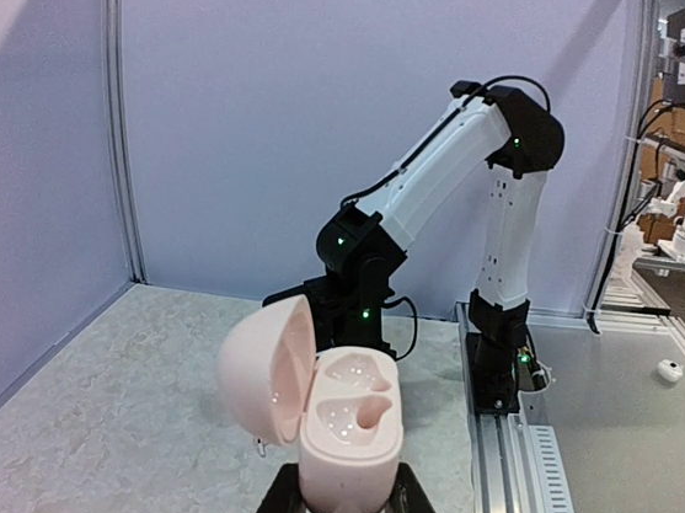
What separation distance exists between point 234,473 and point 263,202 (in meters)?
0.518

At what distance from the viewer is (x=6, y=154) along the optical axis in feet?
1.692

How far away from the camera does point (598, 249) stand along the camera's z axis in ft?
2.389

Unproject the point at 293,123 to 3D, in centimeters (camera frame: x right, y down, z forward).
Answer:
(-9.0, -24.4, 74.1)

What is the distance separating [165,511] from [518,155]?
0.567 m

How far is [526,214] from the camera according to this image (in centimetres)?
47.7

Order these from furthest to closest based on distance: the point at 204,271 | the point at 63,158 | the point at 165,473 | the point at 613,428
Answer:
the point at 204,271 → the point at 63,158 → the point at 613,428 → the point at 165,473

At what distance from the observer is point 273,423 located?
0.072 m

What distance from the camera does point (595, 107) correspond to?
626 millimetres

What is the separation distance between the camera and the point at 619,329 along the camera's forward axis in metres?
0.743

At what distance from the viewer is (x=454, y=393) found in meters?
0.592

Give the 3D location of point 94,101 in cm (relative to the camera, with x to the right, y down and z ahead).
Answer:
(-50.6, -31.9, 71.3)

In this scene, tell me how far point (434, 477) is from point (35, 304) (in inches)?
27.89

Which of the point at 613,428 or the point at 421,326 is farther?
the point at 421,326

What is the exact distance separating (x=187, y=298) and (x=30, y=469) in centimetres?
48.2

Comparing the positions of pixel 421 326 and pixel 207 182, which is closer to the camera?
pixel 421 326

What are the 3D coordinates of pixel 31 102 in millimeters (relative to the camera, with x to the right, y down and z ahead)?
(-531, -266, 547)

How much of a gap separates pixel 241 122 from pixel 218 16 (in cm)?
21.5

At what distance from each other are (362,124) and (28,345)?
0.723 metres

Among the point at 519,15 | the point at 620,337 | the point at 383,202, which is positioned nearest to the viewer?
the point at 383,202

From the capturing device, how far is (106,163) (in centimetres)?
78.5

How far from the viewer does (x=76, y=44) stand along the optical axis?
622mm

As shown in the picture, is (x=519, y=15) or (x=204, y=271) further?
(x=204, y=271)
